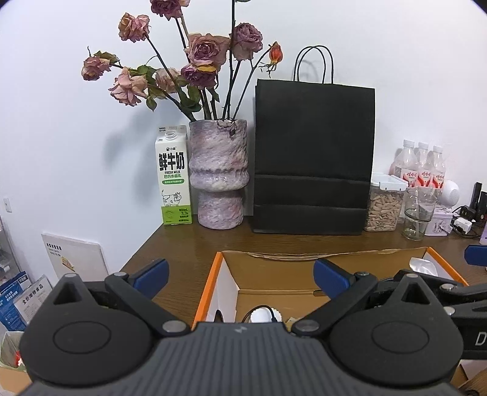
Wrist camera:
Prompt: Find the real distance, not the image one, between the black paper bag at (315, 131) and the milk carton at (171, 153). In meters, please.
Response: About 0.311 m.

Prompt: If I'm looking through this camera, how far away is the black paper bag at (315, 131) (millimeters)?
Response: About 423 mm.

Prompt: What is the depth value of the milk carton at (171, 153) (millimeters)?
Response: About 481 mm.

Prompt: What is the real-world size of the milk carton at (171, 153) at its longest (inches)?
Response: About 9.2 in.

